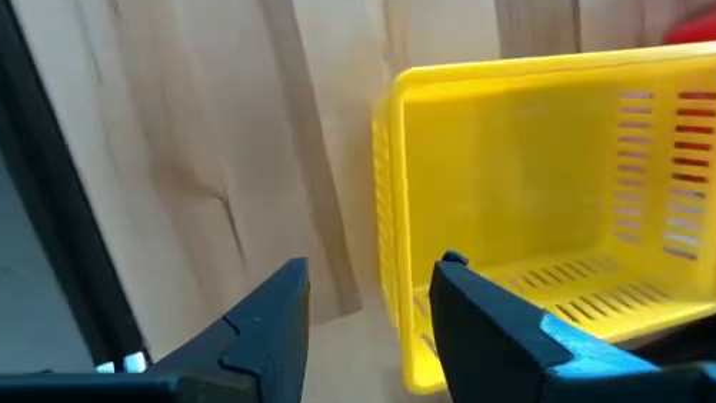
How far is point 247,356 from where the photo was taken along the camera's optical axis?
0.201 ft

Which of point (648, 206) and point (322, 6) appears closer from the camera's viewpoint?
point (322, 6)

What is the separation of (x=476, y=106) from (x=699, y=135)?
92mm

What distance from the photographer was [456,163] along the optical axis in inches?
8.55

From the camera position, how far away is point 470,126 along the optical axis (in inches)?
8.46

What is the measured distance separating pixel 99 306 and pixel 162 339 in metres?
0.029

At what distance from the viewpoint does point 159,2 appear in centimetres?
16.3

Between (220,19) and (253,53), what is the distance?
0.056ft

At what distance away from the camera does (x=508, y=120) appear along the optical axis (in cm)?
22.0

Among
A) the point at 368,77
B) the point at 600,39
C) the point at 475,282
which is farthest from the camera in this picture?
the point at 600,39

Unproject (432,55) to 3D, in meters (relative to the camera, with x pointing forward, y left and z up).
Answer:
(0.202, -0.032, 0.063)

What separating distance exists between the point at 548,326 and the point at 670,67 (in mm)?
187

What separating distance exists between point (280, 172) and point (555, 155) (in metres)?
0.134

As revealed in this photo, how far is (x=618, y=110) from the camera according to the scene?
0.769 ft

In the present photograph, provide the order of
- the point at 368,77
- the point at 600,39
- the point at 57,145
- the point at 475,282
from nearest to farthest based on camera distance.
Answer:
the point at 475,282
the point at 57,145
the point at 368,77
the point at 600,39

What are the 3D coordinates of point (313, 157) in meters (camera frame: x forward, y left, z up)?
(0.195, 0.019, 0.018)

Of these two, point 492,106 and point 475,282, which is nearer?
point 475,282

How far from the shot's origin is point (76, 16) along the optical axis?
0.155 meters

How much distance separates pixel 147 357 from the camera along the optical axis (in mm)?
192

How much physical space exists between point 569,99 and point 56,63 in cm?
21.9

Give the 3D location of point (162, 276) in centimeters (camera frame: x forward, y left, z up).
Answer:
(18.5, 8.0, -3.1)

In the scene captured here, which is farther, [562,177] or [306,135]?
[562,177]

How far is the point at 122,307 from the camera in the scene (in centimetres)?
18.3
